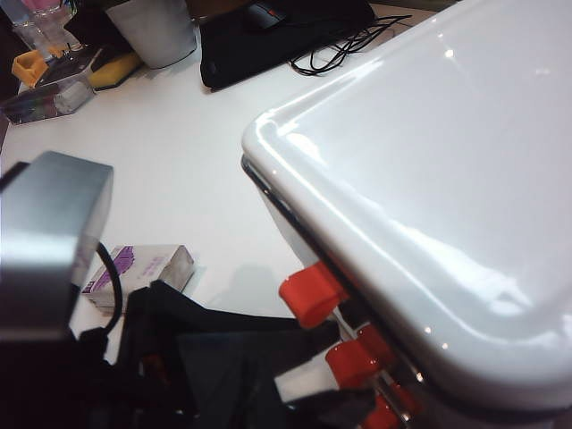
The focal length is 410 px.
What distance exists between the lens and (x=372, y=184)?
0.110 m

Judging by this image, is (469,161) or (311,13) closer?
(469,161)

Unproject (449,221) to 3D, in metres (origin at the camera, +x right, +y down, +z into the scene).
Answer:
(0.036, 0.002, 0.092)

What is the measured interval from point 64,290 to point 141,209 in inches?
14.60

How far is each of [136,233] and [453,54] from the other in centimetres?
35.6

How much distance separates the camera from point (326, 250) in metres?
0.105

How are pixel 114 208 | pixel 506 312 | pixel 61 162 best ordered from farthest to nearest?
pixel 114 208, pixel 61 162, pixel 506 312

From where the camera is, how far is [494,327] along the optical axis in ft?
0.239

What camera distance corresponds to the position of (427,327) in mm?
77

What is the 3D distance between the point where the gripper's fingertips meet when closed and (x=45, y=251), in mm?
57

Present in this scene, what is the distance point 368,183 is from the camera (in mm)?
111

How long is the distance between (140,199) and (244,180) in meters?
0.130

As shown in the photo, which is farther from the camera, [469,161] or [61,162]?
[61,162]

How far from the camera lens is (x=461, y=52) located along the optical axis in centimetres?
15.1

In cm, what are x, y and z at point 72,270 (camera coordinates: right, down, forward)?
(-5.3, 1.4, 9.9)

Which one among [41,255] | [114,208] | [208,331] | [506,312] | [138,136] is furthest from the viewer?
[138,136]

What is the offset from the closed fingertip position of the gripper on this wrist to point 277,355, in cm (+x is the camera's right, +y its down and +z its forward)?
(0.3, 2.6, 8.6)

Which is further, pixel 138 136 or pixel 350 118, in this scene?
pixel 138 136

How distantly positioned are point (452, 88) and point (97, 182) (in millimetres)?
118

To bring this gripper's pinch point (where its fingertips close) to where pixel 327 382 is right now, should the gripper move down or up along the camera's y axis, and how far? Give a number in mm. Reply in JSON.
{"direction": "down", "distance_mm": 62}

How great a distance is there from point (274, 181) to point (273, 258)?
0.204m

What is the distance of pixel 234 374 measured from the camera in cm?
8.8

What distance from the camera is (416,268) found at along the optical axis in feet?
0.284

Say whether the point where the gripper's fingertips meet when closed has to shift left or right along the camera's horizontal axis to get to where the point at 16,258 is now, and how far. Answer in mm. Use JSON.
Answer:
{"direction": "left", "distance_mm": 55}

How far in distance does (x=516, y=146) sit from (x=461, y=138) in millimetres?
14

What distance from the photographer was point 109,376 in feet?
0.485

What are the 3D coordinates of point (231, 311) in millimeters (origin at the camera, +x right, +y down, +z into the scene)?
(-45, 73, 302)
